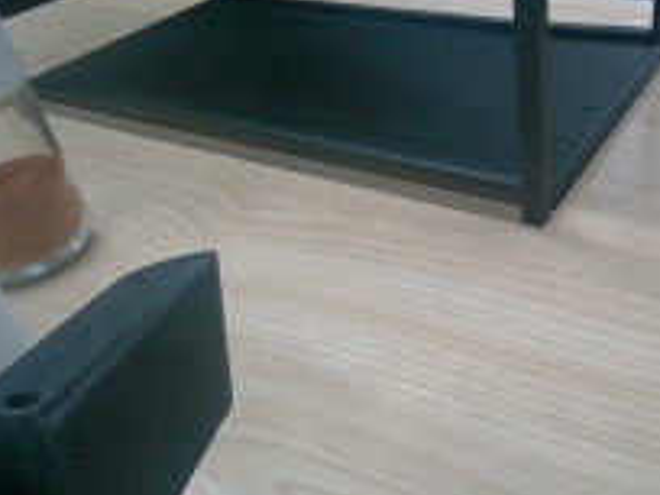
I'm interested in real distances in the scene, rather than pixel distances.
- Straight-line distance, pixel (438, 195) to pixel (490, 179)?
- Around 27 mm, point to point.
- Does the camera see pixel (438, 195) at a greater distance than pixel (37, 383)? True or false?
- True.
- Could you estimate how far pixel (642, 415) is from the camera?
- It's about 200 mm away.
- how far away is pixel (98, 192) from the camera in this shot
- Around 399 mm.
